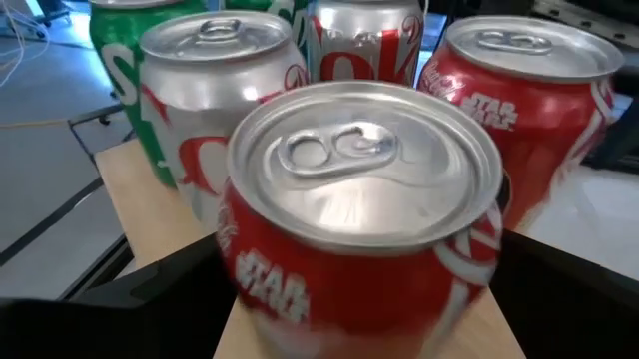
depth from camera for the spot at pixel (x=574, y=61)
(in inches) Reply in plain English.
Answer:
3.7 inches.
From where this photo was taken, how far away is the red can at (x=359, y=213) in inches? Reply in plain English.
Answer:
2.6 inches, roughly.
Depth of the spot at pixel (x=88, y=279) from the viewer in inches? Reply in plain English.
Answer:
It's 12.8 inches away.
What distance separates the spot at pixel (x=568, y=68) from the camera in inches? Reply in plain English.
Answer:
3.6 inches or so.
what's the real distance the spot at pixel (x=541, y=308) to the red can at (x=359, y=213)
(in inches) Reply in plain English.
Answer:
It's about 2.0 inches.
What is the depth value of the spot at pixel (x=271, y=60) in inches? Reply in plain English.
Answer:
Its depth is about 4.3 inches.
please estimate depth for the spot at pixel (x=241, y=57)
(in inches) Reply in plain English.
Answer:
Maybe 4.0 inches.
